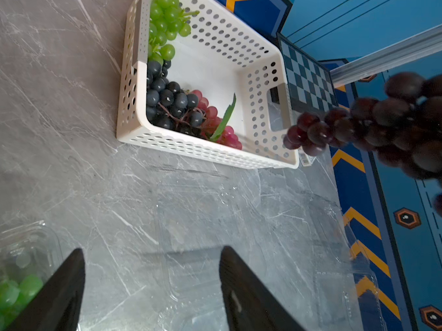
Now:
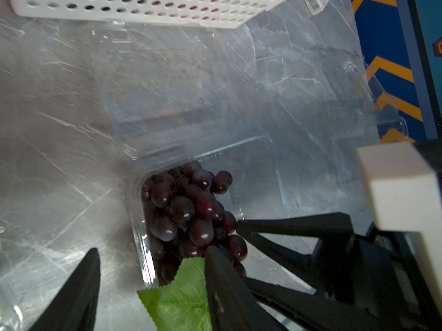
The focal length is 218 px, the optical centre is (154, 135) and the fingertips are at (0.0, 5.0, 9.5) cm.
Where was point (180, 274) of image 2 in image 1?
out of view
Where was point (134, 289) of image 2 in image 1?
out of view
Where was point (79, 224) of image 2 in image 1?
[116, 314]
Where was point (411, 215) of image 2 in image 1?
out of view
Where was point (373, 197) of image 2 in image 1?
out of view
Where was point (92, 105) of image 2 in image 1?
[146, 212]
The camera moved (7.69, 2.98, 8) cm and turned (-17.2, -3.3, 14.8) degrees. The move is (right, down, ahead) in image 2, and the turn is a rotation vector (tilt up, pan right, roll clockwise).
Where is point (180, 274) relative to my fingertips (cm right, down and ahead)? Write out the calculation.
Match in image 1: out of view, so can't triangulate
Depth ≈ 15.9 cm
Right of the camera ≈ 1.9 cm
Down from the camera ≈ 9.5 cm
Offset = (right, down, depth) − fingertips = (1.9, 9.5, 15.9) − (0.0, 5.0, 9.5) = (1.9, 4.5, 6.4) cm
Between the fingers? no
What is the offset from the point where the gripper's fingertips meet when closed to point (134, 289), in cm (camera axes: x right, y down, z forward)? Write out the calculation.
Match in image 1: out of view, so can't triangulate
Depth ≈ 20.5 cm
Right of the camera ≈ -1.9 cm
Down from the camera ≈ 13.5 cm
Offset = (right, down, depth) − fingertips = (-1.9, 13.5, 20.5) − (0.0, 5.0, 9.5) = (-1.9, 8.5, 11.0) cm
Between the fingers? no
